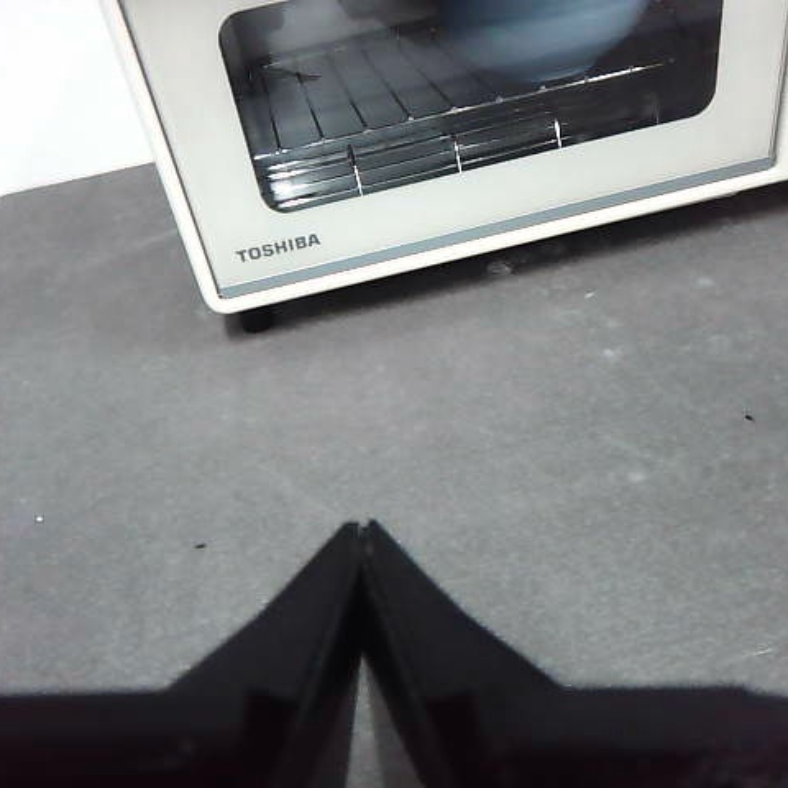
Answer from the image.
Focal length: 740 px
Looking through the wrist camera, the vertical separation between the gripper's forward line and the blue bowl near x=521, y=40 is 4 inches up.
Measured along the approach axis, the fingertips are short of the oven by 10 inches.
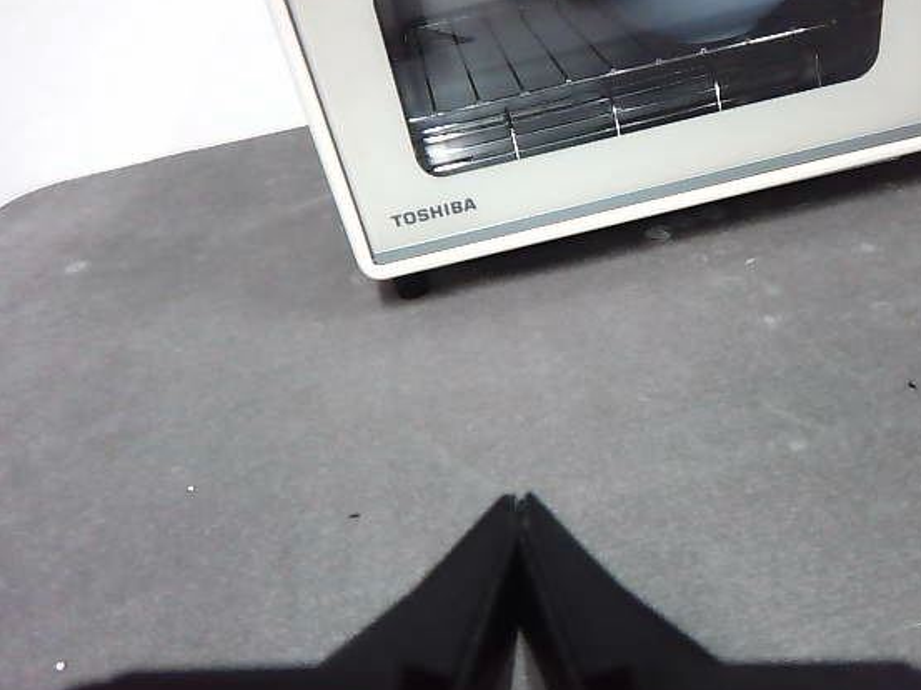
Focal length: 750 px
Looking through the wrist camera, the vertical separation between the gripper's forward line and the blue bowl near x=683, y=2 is 4 inches up.
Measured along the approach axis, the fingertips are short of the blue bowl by 10 inches.
